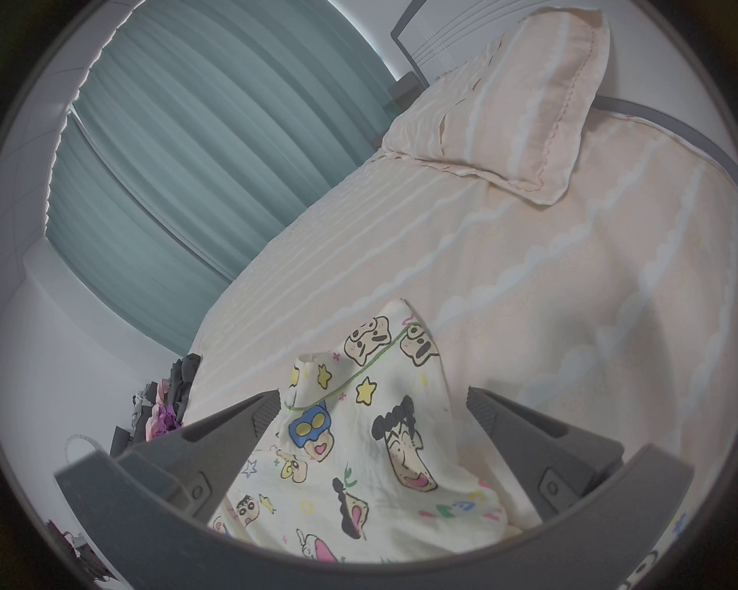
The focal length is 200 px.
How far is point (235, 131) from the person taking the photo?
31.30 inches

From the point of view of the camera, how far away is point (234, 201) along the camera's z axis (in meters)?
1.053

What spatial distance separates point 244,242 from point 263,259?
0.625m

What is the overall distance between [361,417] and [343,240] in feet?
0.980

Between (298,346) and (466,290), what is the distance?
0.682ft

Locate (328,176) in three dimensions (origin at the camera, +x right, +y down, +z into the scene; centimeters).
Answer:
(-24.5, -73.2, 110.0)

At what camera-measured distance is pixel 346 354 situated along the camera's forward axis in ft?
0.603

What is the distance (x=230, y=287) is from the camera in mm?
1076

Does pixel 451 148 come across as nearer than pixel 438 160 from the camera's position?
Yes

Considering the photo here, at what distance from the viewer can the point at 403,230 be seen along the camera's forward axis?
257 millimetres

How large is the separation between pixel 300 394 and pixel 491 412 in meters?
0.128

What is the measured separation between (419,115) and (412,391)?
564mm

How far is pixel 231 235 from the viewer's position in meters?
1.184

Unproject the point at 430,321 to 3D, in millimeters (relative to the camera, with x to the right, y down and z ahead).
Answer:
(49, 21, 152)

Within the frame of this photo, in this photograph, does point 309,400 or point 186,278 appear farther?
point 186,278

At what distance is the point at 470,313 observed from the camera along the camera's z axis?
0.445 feet

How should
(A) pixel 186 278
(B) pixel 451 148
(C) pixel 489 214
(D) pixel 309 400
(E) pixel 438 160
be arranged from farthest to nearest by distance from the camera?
(A) pixel 186 278
(E) pixel 438 160
(B) pixel 451 148
(C) pixel 489 214
(D) pixel 309 400

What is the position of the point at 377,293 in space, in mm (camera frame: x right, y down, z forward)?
(9, -2, 214)

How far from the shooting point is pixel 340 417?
14.6 cm

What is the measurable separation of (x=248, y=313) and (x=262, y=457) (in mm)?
397

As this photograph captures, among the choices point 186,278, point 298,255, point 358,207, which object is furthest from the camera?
point 186,278

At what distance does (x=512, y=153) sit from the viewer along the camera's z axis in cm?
16.4
